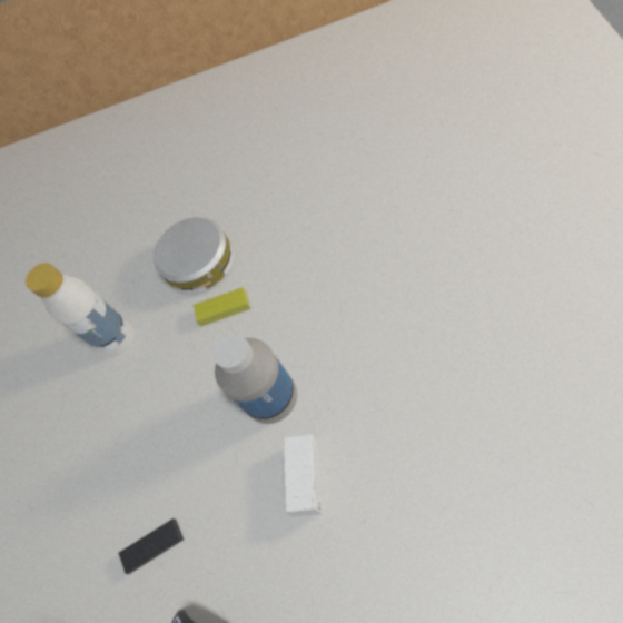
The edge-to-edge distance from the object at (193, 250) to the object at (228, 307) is 18 millimetres.
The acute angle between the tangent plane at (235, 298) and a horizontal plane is 0 degrees.
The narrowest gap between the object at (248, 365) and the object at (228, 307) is 76 millimetres.
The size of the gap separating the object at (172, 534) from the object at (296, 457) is 102 millimetres.
